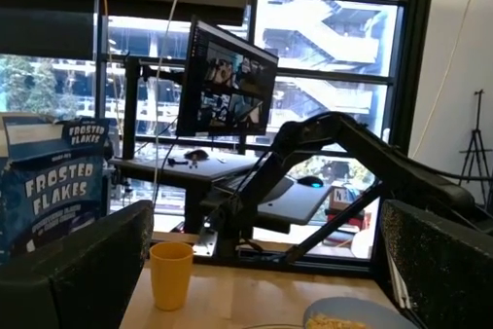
the orange cup width estimate: 6.9 cm
length estimate for the orange cup: 11.8 cm
the orange cup distance to camera: 59.1 cm
the stand at pixel [476, 152] depth estimate: 332.7 cm
the box at pixel [16, 164] ↔ the stand at pixel [476, 152] distance: 410.9 cm
depth reading for the box at pixel [16, 164]: 31.5 cm
